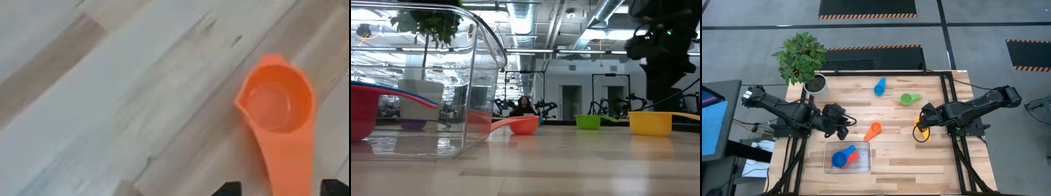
Tell me the distance from the camera to point (x=105, y=123).
=> ~33.6 centimetres
Camera distance of point (x=72, y=46)?
=> ~36.2 centimetres
i need the depth for point (x=97, y=39)
=> ~36.6 centimetres
What distance separates point (x=146, y=95) from the camera?
=> ~34.8 centimetres
How far does point (x=105, y=123) sit from point (x=77, y=62)?
=> ~5.7 centimetres
From point (x=97, y=39), how far is point (x=72, y=46)?
=> ~2.0 centimetres
Tell me the distance between point (x=102, y=7) and point (x=167, y=28).
=> ~5.8 centimetres
